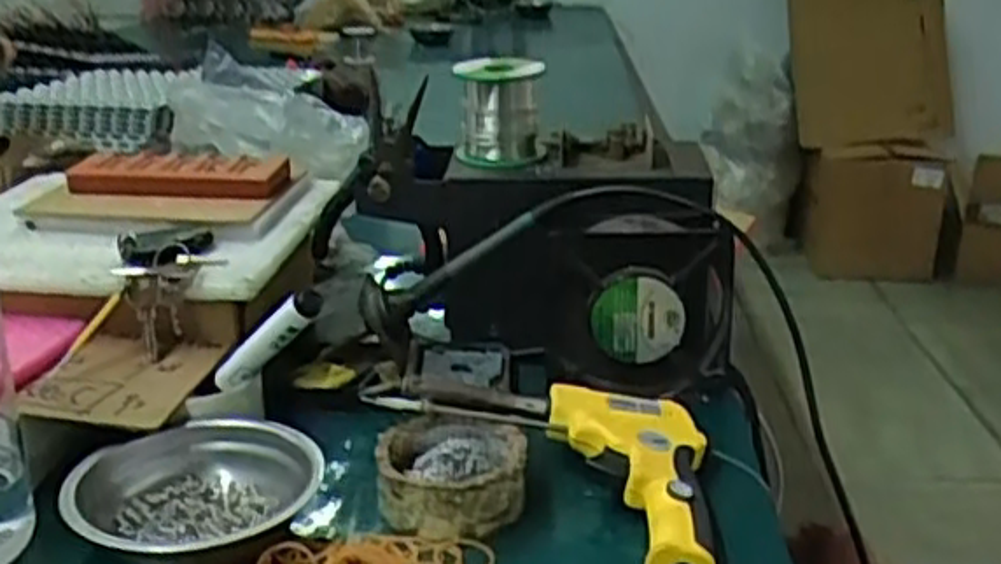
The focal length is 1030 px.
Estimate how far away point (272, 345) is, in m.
0.60
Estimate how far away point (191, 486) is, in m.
0.52
